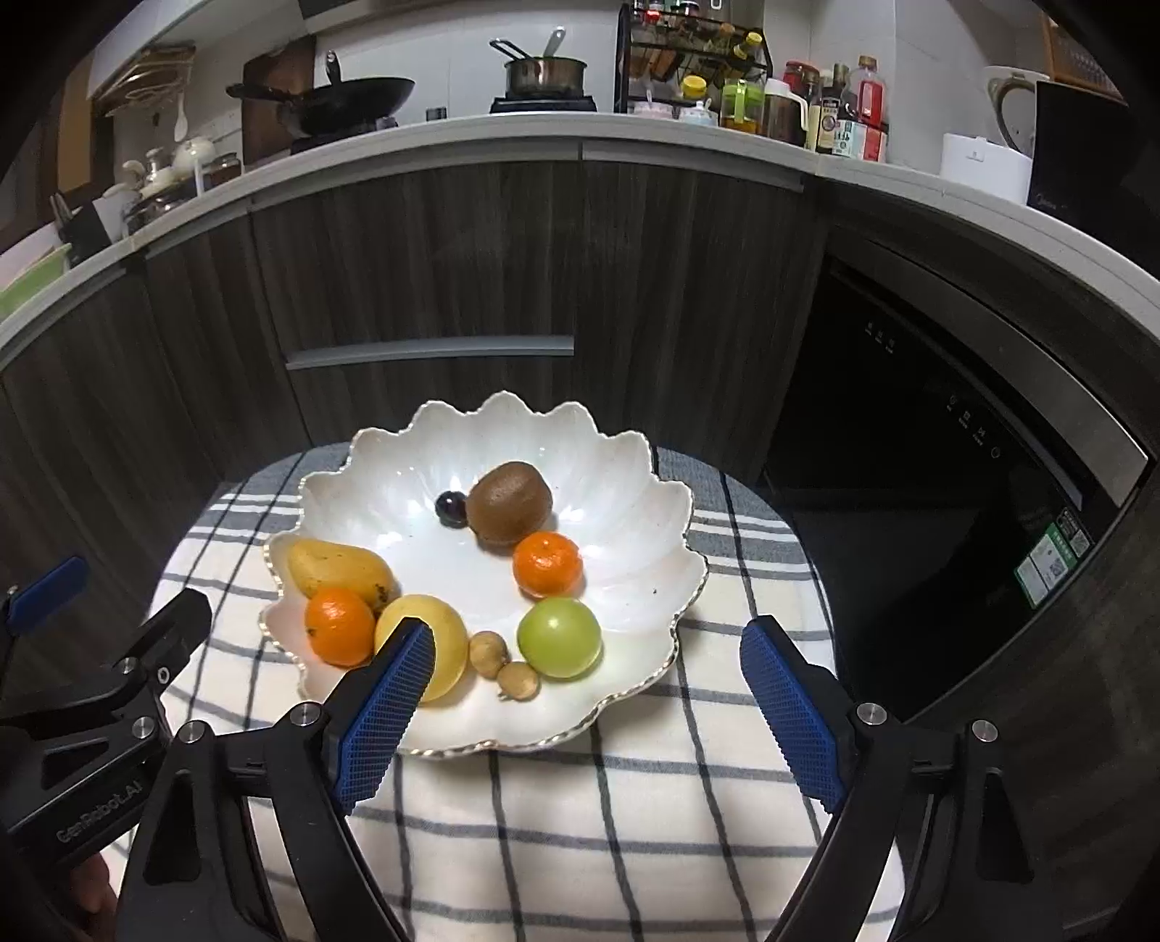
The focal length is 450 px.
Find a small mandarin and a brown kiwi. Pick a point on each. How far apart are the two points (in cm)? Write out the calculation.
Small mandarin: at (545, 561), depth ≈ 28.3 cm
Brown kiwi: at (509, 501), depth ≈ 30.7 cm
Difference across the image ≈ 4.6 cm
Depth difference = 30.7 − 28.3 = 2.4 cm
Total distance = √(difference across the image² + depth difference²) = √(4.6² + 2.4²) = 5.2 cm
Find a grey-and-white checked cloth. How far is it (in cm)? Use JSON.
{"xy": [670, 822], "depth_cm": 19.9}
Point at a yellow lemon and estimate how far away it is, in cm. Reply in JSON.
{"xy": [444, 622], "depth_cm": 23.6}
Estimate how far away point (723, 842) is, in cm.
18.8
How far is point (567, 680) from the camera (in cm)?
25.3
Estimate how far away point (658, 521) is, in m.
0.30
